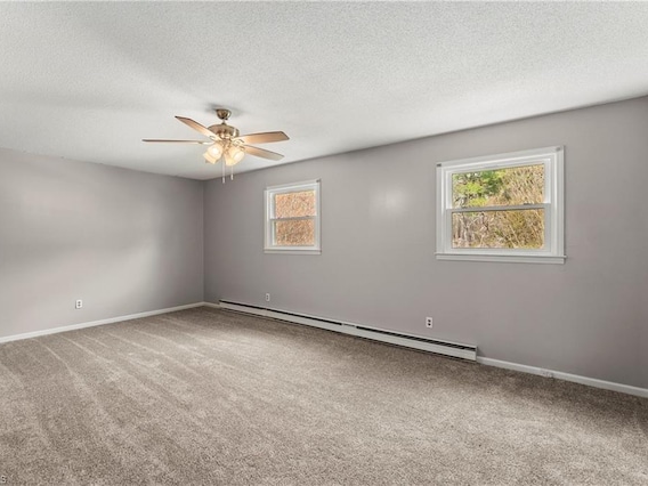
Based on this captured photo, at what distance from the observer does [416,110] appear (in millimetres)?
3065

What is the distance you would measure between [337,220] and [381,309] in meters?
1.36

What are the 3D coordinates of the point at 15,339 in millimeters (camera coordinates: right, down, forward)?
(-3965, 1237, 4271)

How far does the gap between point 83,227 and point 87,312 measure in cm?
126

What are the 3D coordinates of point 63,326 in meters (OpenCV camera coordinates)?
(-3.70, 1.19, 4.73)

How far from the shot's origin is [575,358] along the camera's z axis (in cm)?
300

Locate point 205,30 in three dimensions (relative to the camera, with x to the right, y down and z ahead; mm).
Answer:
(-664, -1196, 1871)

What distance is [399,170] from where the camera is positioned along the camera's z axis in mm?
4081

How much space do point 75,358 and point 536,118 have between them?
531 centimetres

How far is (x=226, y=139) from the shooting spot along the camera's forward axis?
117 inches

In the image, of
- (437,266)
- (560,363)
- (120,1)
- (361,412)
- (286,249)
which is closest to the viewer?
(120,1)

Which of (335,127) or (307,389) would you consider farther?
(335,127)

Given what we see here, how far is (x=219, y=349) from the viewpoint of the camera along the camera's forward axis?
3.87m

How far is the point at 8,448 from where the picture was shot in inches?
79.0

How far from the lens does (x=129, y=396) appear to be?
269cm

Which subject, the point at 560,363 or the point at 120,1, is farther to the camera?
the point at 560,363

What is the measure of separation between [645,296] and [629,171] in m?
1.03

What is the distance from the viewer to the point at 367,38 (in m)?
1.95

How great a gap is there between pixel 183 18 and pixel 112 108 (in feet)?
5.42

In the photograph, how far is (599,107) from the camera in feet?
9.53

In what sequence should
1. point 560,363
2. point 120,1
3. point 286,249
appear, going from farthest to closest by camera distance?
point 286,249, point 560,363, point 120,1

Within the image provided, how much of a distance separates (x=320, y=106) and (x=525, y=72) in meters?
1.59
